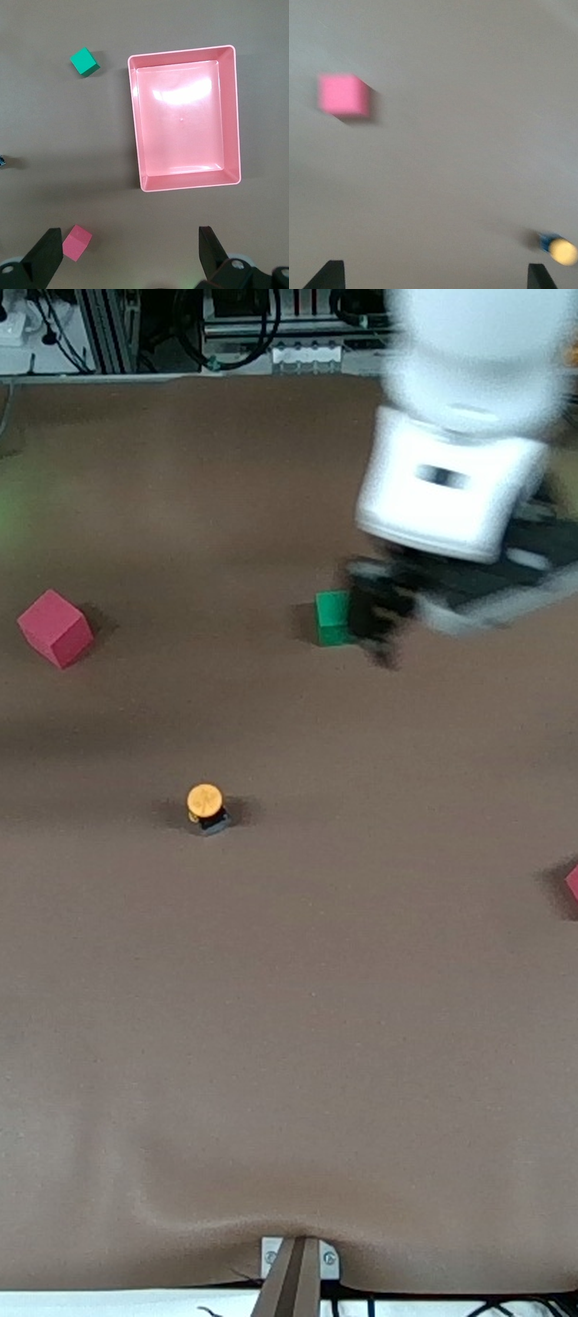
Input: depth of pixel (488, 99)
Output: 0.575 metres
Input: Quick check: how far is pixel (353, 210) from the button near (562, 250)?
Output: 0.375 metres
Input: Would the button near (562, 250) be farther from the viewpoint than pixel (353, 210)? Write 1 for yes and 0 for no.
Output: 0
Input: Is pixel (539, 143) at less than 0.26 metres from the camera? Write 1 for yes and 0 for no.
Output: 0
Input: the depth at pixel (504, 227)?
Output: 0.567 metres
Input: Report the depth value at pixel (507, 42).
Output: 0.577 metres
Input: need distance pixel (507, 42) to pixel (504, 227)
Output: 0.343 metres
